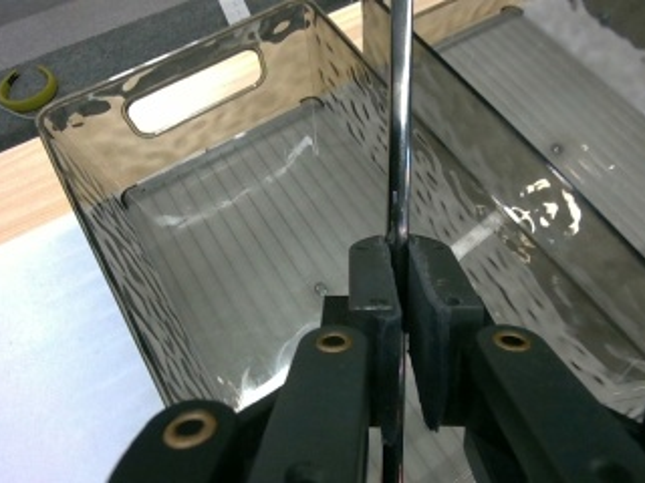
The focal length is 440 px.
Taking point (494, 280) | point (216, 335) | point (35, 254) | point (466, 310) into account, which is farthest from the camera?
point (35, 254)

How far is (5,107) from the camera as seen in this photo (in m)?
1.270

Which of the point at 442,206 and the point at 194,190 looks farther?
the point at 194,190

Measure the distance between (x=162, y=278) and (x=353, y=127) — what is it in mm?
149

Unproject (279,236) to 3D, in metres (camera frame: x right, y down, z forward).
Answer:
(-0.025, -0.003, 0.266)

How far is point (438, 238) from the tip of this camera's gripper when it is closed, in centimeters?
14.9

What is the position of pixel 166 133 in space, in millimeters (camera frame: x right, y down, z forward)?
(-94, -65, 274)

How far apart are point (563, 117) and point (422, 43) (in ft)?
0.432

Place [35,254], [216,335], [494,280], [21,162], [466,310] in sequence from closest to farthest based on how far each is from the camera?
[466,310], [494,280], [216,335], [35,254], [21,162]

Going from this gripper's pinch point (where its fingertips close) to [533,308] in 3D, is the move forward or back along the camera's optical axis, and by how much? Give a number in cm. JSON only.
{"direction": "forward", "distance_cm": 8.6}

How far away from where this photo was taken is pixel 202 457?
0.174ft

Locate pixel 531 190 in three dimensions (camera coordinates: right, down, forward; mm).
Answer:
(102, -25, 206)

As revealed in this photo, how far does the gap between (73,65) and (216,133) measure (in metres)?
1.289

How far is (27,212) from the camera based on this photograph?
0.306 metres

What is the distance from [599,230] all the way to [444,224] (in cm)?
7.9

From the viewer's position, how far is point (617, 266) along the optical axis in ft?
0.582

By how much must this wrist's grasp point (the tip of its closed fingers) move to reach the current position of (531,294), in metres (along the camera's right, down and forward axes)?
(0.076, 0.017, 0.081)

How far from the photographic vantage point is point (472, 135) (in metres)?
0.229

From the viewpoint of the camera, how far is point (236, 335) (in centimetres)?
24.1

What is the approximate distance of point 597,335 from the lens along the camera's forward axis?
0.542ft

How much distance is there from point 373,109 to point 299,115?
0.255 feet

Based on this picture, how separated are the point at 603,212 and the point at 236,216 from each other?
227mm

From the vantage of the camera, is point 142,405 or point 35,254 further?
point 35,254

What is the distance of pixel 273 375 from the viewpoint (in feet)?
0.754

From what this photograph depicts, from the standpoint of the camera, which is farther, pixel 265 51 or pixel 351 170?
pixel 351 170

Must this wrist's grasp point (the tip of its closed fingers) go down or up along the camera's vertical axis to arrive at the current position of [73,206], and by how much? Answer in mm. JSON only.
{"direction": "up", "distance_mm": 23}

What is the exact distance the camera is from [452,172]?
0.202m
